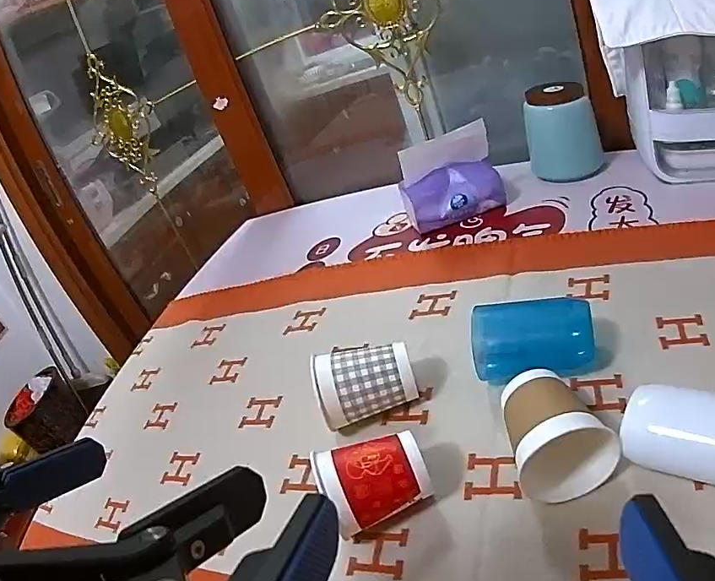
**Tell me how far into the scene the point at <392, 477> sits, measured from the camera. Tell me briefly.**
About 0.345 metres.

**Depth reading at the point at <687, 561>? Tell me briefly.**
Estimated at 0.072 metres.

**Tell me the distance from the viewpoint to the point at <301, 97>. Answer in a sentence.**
It's 0.927 metres away.

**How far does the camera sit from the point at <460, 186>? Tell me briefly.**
Close to 0.701 metres.

